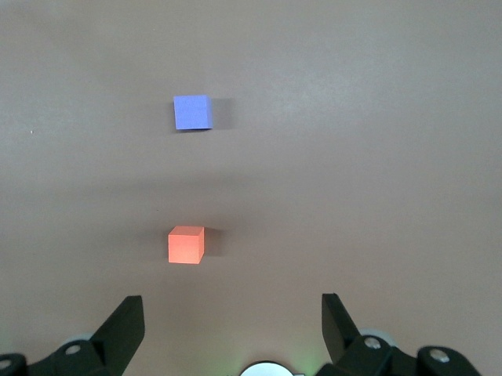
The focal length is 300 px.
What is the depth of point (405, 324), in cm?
70.0
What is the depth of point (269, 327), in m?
0.713
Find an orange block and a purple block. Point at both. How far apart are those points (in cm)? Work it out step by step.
Orange block: at (186, 244), depth: about 60.3 cm
Purple block: at (192, 113), depth: about 55.2 cm
Offset across the image: about 25.0 cm
Depth offset = 60.3 - 55.2 = 5.1 cm
Total distance = sqrt(offset across the image^2 + depth offset^2) = sqrt(25.0^2 + 5.1^2) = 25.5 cm
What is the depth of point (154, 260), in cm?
68.4
